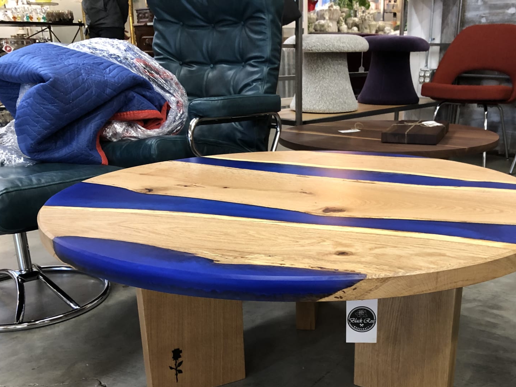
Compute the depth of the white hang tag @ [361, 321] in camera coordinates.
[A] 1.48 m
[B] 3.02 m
A
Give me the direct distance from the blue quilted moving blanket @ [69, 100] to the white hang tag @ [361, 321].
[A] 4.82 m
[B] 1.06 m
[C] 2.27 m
B
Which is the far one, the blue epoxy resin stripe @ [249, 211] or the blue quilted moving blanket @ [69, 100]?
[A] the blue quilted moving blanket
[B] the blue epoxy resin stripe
A
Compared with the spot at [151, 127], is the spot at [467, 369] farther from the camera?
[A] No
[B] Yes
A
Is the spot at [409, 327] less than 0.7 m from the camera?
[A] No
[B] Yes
A
